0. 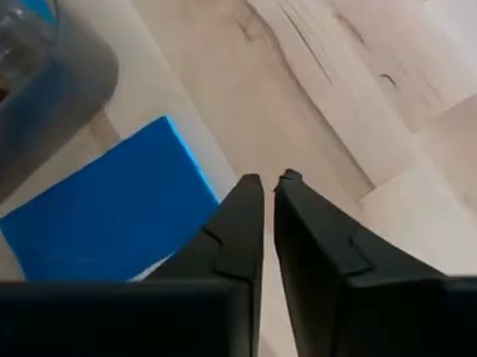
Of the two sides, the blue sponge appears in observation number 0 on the left.
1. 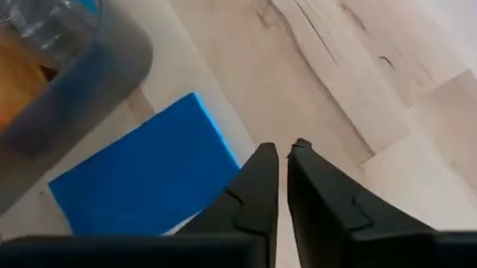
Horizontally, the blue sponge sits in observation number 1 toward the left.
